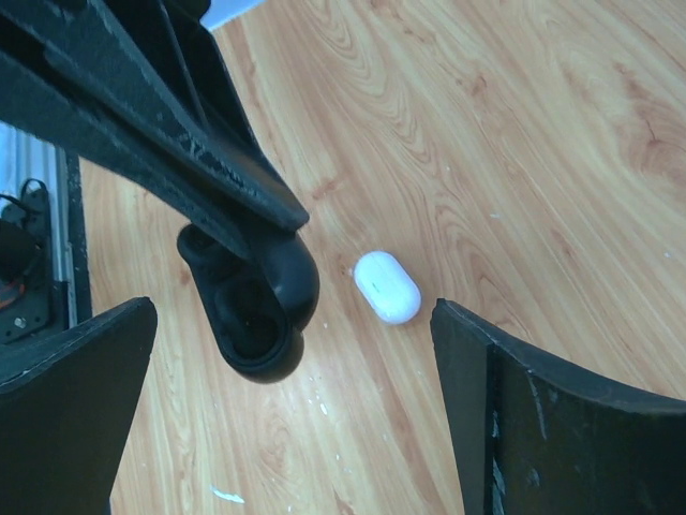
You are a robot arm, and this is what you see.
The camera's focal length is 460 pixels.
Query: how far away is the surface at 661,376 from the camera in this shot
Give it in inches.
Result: 13.2 inches
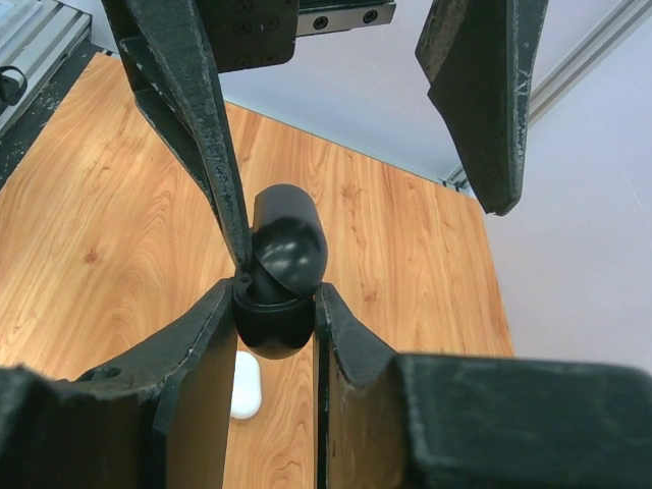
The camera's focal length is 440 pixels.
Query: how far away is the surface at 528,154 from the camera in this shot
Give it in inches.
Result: 30.5 inches
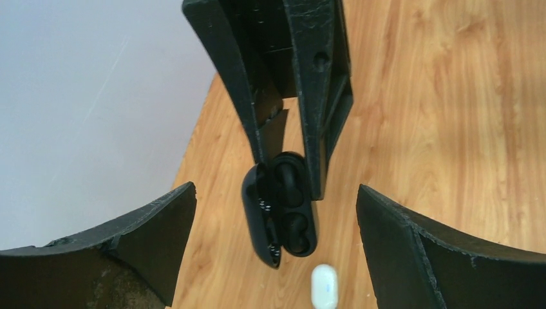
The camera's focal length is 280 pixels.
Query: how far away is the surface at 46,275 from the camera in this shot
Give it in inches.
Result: 2.1 inches
